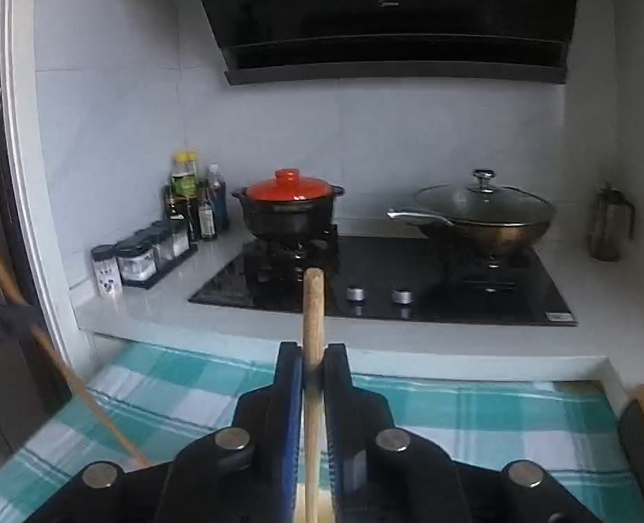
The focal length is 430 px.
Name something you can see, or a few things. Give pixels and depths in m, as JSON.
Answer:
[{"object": "red-lidded pot", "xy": [288, 205], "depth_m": 0.884}, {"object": "stove", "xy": [381, 282], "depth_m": 0.901}, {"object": "wok", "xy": [478, 212], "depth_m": 0.784}]

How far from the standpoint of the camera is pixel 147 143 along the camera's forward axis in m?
1.049

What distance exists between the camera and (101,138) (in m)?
0.871

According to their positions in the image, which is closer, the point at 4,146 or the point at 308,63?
the point at 4,146

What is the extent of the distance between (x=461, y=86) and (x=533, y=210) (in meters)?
0.431

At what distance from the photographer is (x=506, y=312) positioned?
747mm

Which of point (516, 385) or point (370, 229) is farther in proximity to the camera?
point (370, 229)

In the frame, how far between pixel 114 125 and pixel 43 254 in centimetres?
36.8

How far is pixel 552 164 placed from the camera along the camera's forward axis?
3.358ft

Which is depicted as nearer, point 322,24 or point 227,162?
point 322,24

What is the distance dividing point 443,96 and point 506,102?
0.174 meters

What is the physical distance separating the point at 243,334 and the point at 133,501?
685mm

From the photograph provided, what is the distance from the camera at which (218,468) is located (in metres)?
0.072

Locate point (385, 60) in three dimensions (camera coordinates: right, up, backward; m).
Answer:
(0.159, 0.491, -0.962)

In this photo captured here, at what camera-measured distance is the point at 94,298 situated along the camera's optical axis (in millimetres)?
863

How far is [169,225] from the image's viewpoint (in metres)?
1.040

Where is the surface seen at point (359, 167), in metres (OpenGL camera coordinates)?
(0.104, 0.257, -1.160)

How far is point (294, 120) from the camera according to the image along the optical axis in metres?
1.152
